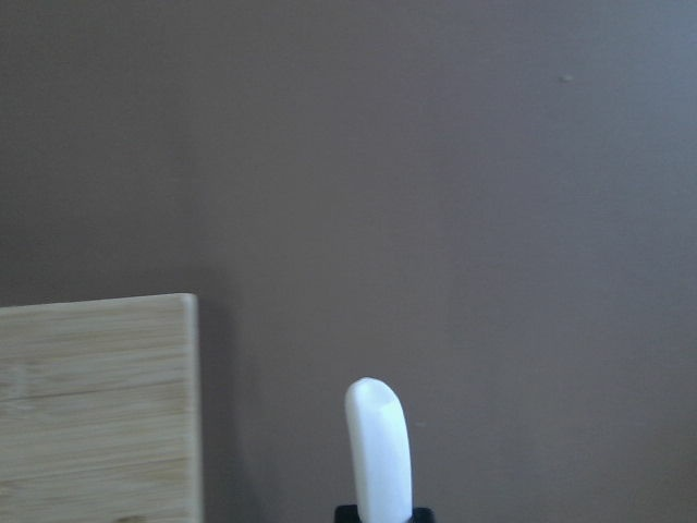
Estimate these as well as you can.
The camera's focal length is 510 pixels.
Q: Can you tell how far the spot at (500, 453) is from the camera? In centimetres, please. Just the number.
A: 24.0
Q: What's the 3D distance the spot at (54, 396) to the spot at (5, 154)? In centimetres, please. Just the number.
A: 9.9
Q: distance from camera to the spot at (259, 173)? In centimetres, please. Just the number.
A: 22.1
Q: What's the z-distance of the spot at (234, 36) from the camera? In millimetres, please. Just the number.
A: 220
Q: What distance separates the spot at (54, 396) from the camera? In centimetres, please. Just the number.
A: 19.3
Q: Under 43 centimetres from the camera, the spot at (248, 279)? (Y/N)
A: Y
